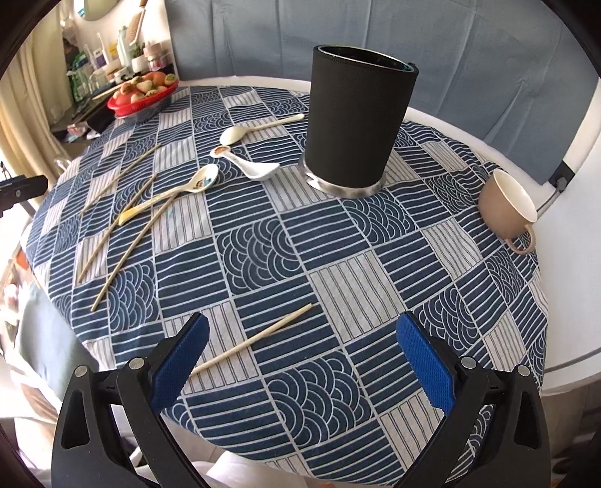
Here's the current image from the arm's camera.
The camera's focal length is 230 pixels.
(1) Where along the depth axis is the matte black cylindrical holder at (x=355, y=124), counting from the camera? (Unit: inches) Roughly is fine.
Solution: roughly 8 in
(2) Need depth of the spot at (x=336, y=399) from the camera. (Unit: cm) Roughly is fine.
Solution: roughly 16 cm
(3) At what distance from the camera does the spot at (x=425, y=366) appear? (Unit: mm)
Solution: roughly 76 mm
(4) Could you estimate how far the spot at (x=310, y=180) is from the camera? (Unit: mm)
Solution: roughly 277 mm
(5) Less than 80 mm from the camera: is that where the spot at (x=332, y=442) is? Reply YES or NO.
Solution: NO
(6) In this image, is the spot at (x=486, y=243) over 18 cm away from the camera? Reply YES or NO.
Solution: YES
